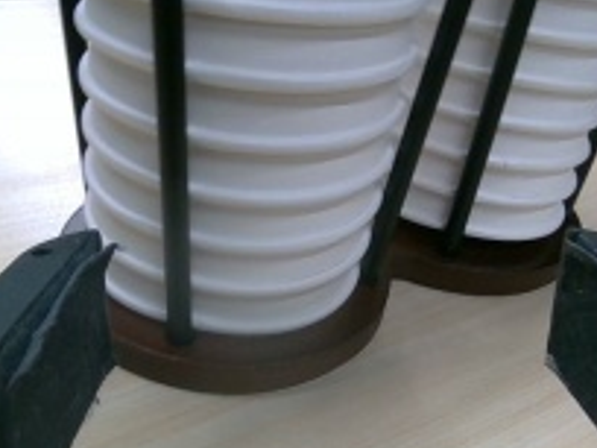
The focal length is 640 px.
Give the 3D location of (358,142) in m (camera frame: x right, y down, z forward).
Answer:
(0.015, -0.020, 0.159)

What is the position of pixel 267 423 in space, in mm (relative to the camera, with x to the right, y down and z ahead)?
(-8, 52, 166)

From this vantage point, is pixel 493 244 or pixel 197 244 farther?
pixel 493 244

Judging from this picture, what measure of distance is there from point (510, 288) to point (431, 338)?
41mm

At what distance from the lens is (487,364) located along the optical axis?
200 millimetres

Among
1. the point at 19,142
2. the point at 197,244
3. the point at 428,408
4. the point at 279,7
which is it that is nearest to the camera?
the point at 279,7

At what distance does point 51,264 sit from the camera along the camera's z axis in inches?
3.27

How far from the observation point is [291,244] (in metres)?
0.163

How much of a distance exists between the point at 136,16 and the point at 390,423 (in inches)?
4.78

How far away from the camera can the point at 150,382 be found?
0.561 feet

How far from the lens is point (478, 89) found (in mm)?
198

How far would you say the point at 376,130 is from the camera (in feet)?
0.528

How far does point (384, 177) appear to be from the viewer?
184 mm

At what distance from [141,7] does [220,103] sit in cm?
2.5

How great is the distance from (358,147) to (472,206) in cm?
7.0

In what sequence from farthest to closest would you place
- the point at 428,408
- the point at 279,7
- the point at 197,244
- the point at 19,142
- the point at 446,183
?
the point at 19,142
the point at 446,183
the point at 428,408
the point at 197,244
the point at 279,7

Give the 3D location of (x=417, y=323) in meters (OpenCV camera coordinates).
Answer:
(0.039, 0.033, 0.212)

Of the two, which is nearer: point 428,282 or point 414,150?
point 414,150

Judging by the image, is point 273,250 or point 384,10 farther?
point 273,250

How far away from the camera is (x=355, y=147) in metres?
0.161

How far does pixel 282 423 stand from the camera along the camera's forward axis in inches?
6.57

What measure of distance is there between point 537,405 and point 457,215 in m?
0.064

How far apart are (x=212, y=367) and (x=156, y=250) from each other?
35 mm
